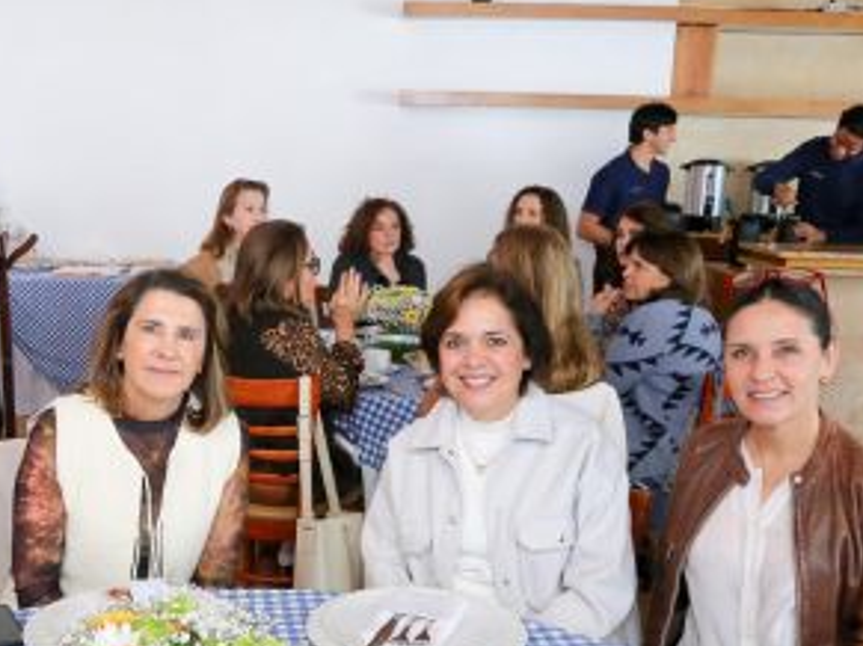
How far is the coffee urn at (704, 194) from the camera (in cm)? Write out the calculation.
Edges: (704, 159), (703, 229)
True size ≈ 38.8 cm
Size in pixels = sqrt((704 - 703)^2 + (229 - 159)^2) = 70 px
Focal length ≈ 1080 px
Distance from the camera = focal length * true size / size in pixels = 1080 * 38.8 / 70 = 598.6 cm
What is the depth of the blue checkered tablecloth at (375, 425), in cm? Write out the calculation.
Edges: (417, 370), (353, 459)
True size ≈ 31.6 cm
Size in pixels = sqrt((417 - 353)^2 + (459 - 370)^2) = 110 px
Distance from the camera = focal length * true size / size in pixels = 1080 * 31.6 / 110 = 310.3 cm
